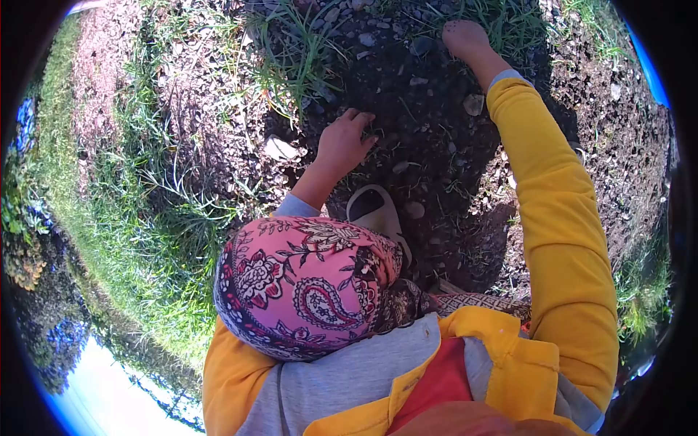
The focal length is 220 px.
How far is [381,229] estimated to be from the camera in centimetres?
47.7

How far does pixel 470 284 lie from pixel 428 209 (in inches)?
12.56

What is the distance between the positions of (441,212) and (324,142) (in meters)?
0.320

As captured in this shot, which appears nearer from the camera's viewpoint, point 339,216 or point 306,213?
point 306,213

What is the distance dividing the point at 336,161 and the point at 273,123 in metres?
0.224

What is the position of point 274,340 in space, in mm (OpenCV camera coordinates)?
(-53, 90, 142)

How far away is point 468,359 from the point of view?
0.442ft

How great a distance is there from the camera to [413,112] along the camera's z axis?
377 millimetres

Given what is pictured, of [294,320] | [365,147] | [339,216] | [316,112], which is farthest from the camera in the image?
[339,216]

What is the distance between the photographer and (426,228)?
1.718ft

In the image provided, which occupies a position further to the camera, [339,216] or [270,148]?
[339,216]

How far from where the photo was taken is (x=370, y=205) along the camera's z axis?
0.470 m

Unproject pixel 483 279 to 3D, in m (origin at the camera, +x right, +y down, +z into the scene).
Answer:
(0.432, 0.190, 0.585)

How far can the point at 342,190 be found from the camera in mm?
495

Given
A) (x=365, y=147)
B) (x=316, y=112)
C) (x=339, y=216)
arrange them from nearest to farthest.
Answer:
(x=365, y=147), (x=316, y=112), (x=339, y=216)

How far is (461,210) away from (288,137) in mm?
436

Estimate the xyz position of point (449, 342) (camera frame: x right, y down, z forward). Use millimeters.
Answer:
(93, 111, 164)

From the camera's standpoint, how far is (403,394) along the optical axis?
11.4cm

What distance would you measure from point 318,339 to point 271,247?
3.20 inches

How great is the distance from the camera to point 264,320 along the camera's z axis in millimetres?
134

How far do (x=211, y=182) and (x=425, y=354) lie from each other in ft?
2.157

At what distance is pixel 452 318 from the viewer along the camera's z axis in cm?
18.2

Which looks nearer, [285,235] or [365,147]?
[285,235]
